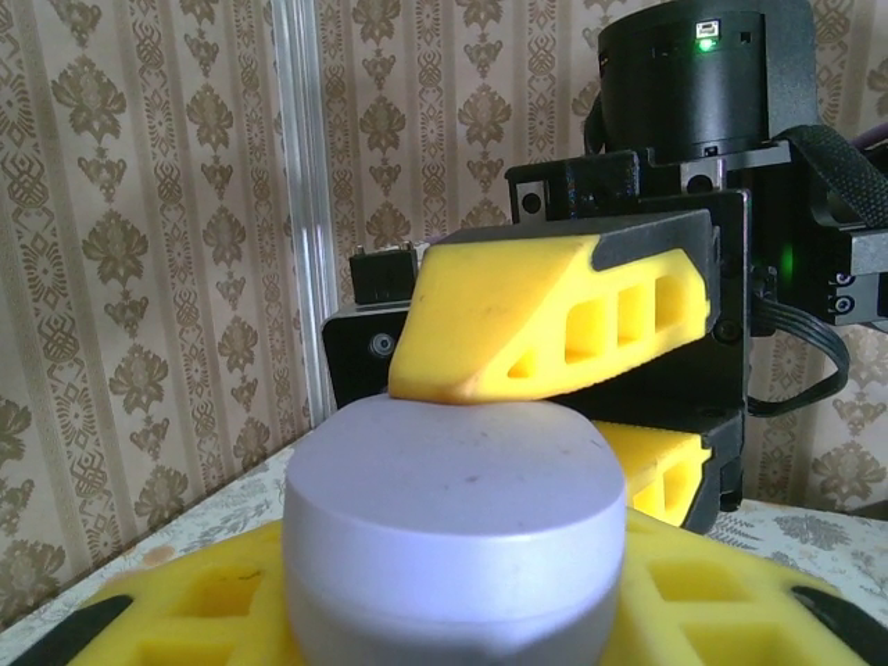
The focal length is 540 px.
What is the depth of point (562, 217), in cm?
14.7
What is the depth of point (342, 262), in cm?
78.5
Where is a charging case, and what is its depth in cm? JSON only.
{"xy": [454, 534], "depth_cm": 5.2}
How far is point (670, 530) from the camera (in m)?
0.075
